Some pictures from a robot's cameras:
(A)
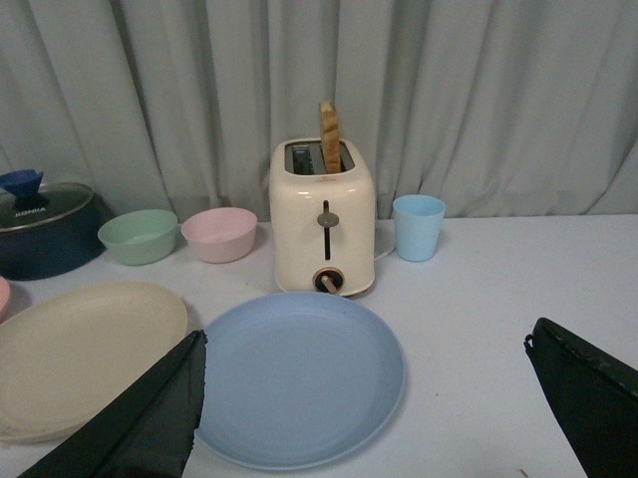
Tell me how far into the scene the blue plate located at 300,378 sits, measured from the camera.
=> I'd estimate 41.0 centimeters.
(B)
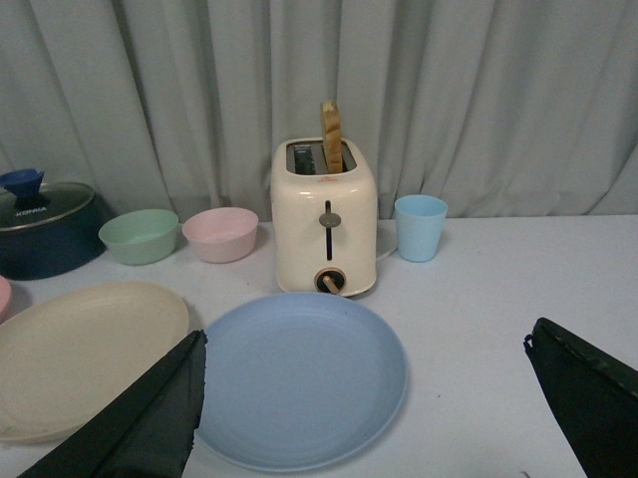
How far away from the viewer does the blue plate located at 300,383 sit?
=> That's 40.3 centimeters.
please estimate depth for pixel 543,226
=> It's about 68.9 centimeters away.
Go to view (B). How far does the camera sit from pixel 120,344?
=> It's roughly 46.2 centimeters from the lens.
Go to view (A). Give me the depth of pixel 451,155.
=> 64.0 centimeters.
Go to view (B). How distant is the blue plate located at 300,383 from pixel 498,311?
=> Somewhere around 27.2 centimeters.
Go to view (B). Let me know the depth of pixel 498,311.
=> 50.3 centimeters from the camera.
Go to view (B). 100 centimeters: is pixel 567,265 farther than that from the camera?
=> No.
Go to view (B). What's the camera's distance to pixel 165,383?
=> Pixel 165,383 sits about 7.8 centimeters away.
